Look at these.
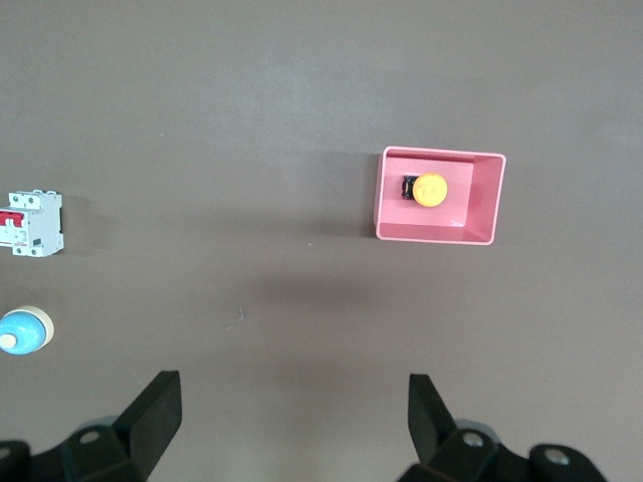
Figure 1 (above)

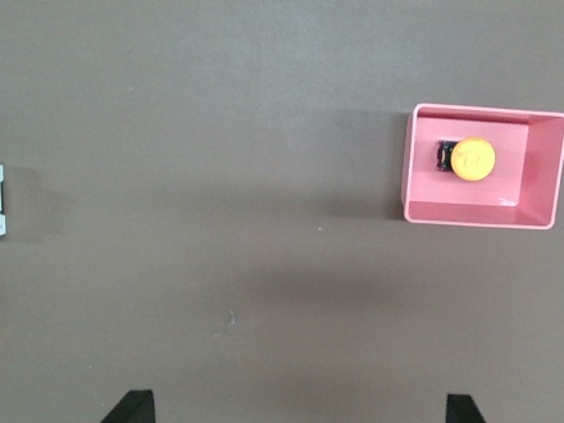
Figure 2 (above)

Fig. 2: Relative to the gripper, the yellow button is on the right.
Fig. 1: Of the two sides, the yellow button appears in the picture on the right.
